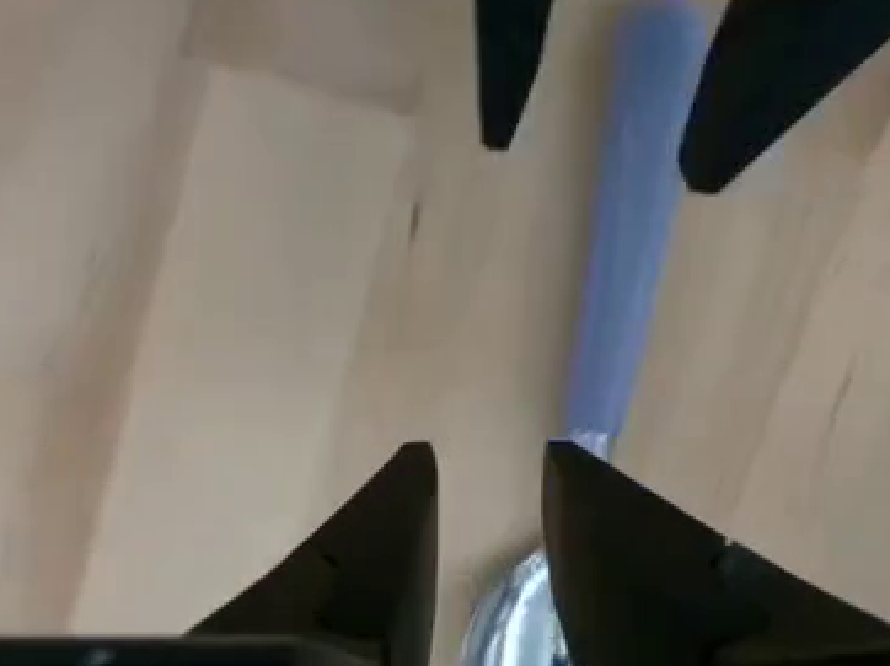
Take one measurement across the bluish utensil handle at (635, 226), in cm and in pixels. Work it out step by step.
True size ≈ 1.6 cm
Edges: (593, 219), (669, 232)
Size in pixels = √((669 − 593)² + (232 − 219)²) = 77 px
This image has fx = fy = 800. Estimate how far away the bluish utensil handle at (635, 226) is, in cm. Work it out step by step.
Depth = focal length × true size / size in pixels = 800 × 1.6 / 77 = 16.6 cm
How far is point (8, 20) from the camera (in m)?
0.144
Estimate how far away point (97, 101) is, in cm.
14.8
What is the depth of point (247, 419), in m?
0.162
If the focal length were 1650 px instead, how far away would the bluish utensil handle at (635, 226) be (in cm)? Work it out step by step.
Depth = focal length × true size / size in pixels = 1650 × 1.6 / 77 = 34.3 cm
